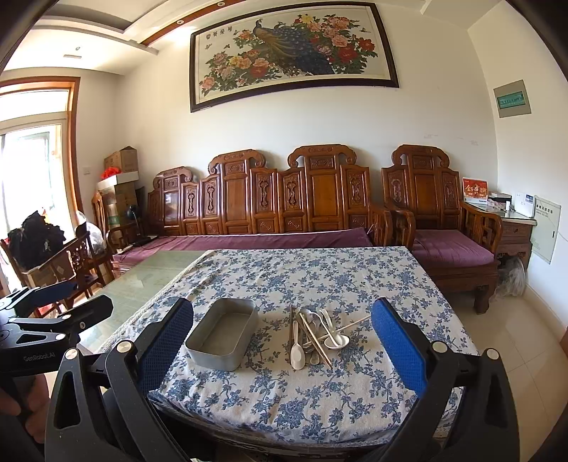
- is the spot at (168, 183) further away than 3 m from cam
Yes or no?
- no
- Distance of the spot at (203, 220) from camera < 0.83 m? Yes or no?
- no
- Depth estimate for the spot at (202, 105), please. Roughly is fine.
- Approximately 1.6 m.
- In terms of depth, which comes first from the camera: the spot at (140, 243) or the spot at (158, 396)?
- The closer one is the spot at (158, 396).
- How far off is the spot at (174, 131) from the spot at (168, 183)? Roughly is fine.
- approx 0.5 m
